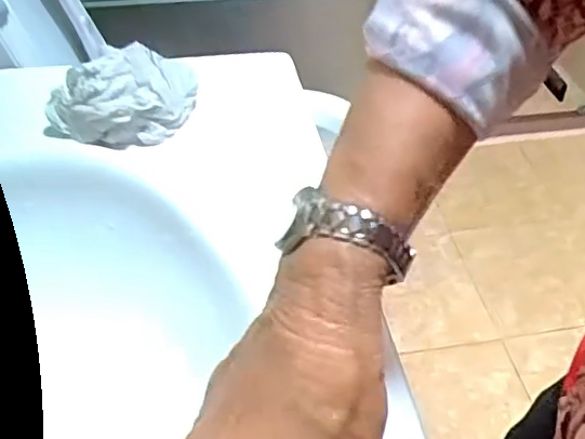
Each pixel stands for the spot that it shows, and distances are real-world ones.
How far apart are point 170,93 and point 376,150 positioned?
0.902 ft

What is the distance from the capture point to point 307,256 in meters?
0.224

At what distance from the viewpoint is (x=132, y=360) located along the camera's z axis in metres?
0.419

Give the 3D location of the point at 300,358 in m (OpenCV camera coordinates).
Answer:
(0.003, 0.048, 0.217)

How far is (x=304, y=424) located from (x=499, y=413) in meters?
1.047

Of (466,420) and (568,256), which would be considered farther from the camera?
(568,256)

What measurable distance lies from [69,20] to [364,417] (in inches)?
33.88

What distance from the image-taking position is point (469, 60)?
0.230 m

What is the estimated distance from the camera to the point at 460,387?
1.188m

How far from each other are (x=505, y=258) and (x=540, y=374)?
0.989 ft

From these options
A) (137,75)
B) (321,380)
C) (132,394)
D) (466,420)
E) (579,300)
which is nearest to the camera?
(321,380)

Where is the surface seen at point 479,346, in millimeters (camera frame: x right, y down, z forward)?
(377, 256, 1259)

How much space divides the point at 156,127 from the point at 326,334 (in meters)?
0.293

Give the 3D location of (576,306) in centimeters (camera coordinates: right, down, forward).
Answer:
(60.6, 18.6, 133.3)

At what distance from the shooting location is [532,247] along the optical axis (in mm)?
1481

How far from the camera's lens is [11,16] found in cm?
68.8

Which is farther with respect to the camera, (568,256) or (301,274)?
(568,256)

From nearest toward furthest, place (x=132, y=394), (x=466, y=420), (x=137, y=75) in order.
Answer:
(x=132, y=394)
(x=137, y=75)
(x=466, y=420)

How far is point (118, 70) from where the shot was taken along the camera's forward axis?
17.85 inches

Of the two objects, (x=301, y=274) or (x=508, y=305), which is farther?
(x=508, y=305)

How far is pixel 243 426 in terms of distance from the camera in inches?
8.70

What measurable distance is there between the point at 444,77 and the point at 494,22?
27 millimetres

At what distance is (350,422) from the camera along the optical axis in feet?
0.716
